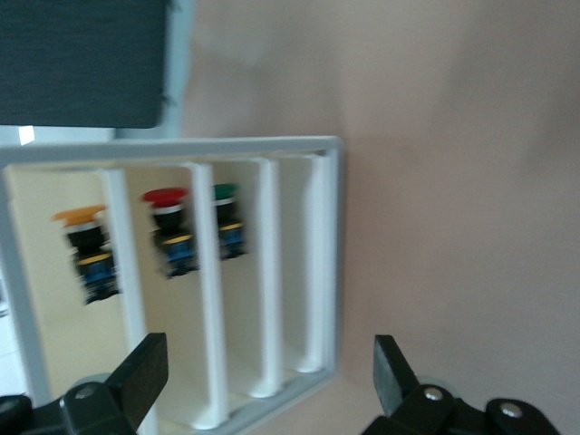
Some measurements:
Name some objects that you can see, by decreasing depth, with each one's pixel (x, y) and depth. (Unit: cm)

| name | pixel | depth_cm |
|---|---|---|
| toy figure | [230, 227] | 37.3 |
| toy figure | [175, 246] | 31.4 |
| toy figure | [95, 265] | 28.4 |

